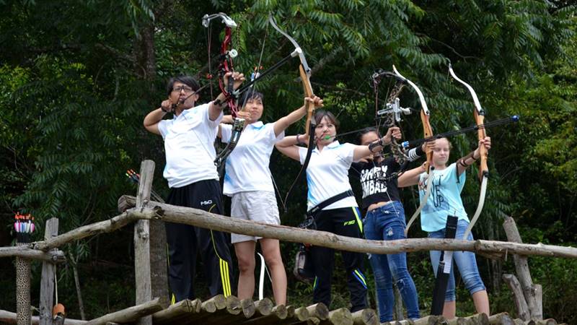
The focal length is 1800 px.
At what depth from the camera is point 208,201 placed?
10.5 meters

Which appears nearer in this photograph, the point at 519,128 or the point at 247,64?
the point at 247,64

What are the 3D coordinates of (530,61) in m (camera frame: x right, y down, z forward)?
(2.77, -1.15, 20.62)

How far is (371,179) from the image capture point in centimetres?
1205

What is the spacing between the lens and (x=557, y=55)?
2072 centimetres

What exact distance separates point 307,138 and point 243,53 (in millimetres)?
5000

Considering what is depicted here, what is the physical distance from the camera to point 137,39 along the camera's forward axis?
18581mm

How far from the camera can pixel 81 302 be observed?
21.5 metres

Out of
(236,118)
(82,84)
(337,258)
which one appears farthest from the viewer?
(337,258)

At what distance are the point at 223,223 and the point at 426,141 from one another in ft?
8.75

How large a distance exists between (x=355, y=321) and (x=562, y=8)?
11.1 meters

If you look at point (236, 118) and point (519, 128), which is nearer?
point (236, 118)

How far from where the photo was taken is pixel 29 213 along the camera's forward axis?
60.3 ft

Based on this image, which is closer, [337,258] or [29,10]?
[29,10]

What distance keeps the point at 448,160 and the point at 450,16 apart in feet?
8.02

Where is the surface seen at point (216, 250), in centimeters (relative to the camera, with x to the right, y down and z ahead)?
(-42, 51, 1046)

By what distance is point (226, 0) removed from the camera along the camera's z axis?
61.3ft

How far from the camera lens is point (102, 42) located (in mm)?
19812

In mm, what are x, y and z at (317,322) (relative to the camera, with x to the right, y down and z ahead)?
(164, 895, 10081)

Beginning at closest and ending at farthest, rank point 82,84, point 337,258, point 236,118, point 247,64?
point 236,118 → point 247,64 → point 82,84 → point 337,258

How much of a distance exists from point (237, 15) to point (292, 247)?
833 cm

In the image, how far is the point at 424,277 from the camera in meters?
24.0

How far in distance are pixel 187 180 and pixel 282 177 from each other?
9682 mm
